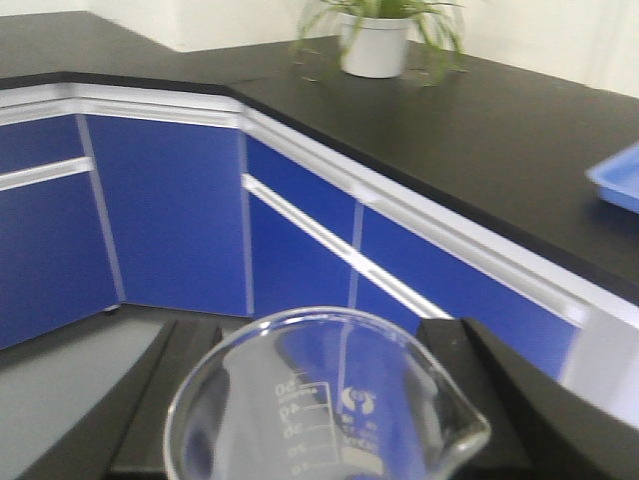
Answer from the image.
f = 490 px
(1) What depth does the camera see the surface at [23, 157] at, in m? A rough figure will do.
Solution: about 1.11 meters
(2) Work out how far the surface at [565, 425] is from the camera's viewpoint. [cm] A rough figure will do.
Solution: about 7 centimeters
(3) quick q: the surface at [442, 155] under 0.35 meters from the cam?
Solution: no
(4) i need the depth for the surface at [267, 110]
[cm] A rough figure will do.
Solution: about 96 centimeters
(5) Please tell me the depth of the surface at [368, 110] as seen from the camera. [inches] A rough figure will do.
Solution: about 37 inches
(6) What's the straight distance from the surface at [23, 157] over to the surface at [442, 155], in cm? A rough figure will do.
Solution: about 92 centimeters
